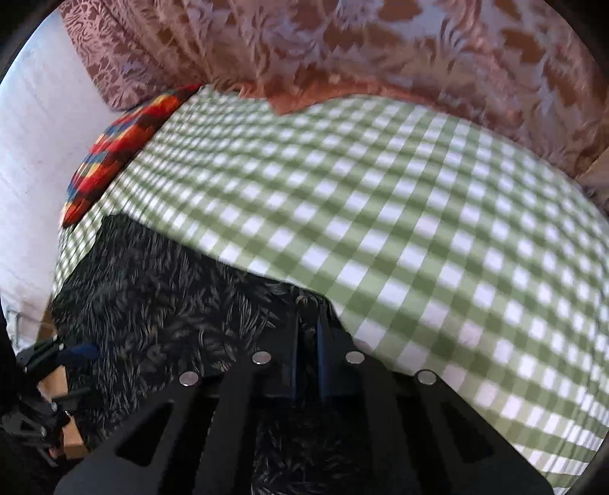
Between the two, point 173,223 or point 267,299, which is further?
point 173,223

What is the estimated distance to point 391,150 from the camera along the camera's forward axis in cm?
19.1

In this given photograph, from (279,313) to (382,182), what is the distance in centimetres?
12.8

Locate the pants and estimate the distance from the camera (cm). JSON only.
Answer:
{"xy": [160, 289], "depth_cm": 14.8}

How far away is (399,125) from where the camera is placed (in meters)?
0.207

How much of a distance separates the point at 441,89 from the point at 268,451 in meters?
0.389

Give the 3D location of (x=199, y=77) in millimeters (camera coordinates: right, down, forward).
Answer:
(-257, -438, 408)

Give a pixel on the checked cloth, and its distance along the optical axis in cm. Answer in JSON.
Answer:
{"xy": [419, 229], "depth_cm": 14.9}

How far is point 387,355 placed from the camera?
0.117 meters

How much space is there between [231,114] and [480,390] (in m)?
0.434

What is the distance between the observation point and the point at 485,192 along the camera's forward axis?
0.483 feet

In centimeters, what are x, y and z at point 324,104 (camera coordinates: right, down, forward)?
(2.6, -19.3, 25.3)

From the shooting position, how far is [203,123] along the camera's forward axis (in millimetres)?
335

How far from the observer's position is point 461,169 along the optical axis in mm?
163

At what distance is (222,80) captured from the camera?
34.3 centimetres

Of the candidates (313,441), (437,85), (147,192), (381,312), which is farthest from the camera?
(147,192)

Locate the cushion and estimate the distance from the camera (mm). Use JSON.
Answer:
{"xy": [122, 141], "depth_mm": 333}

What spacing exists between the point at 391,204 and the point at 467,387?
5.40 inches

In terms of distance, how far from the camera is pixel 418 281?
0.133 metres

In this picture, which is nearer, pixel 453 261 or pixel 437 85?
pixel 453 261
